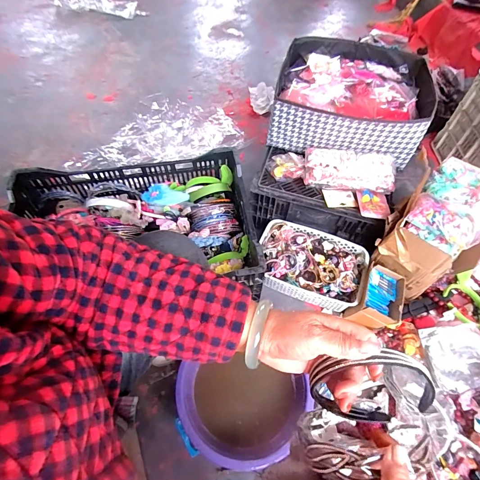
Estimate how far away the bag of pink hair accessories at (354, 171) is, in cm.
81.8
